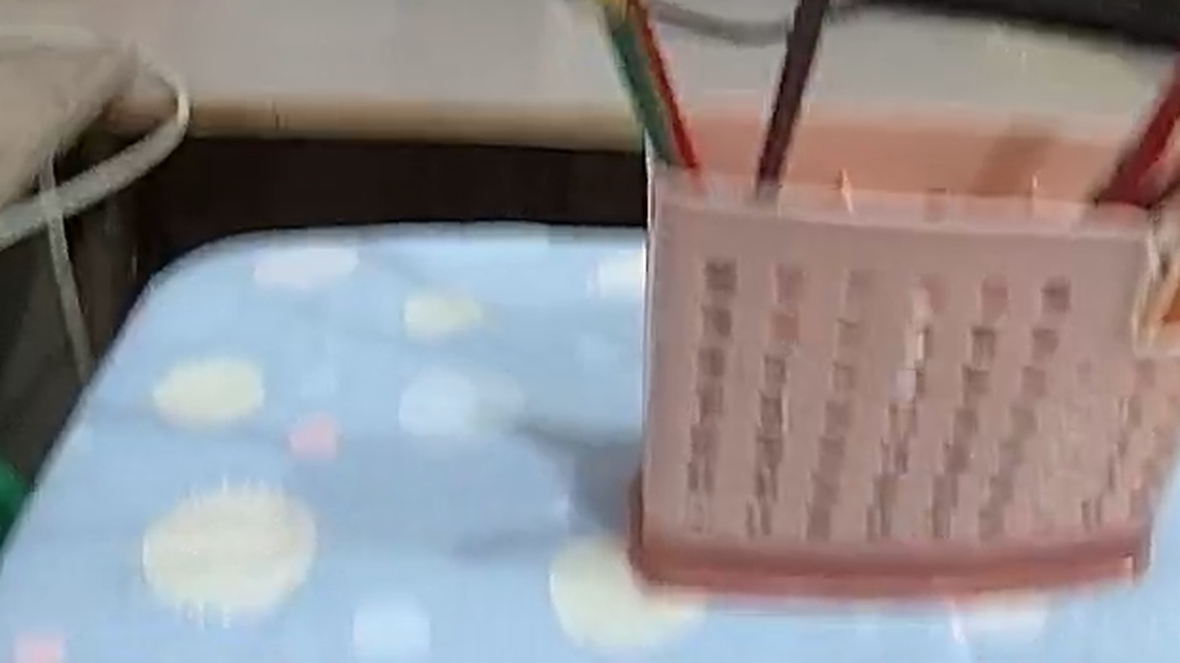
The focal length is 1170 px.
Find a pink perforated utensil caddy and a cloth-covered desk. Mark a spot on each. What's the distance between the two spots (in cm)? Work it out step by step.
Pink perforated utensil caddy: pixel (894, 422), depth ≈ 34.4 cm
Cloth-covered desk: pixel (333, 517), depth ≈ 39.8 cm
Offset across the image ≈ 18.8 cm
Depth offset = 39.8 - 34.4 = 5.4 cm
Total distance = sqrt(offset across the image^2 + depth offset^2) = sqrt(18.8^2 + 5.4^2) = 19.6 cm
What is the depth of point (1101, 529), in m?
0.380
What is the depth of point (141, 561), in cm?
37.2
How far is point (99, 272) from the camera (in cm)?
68.2
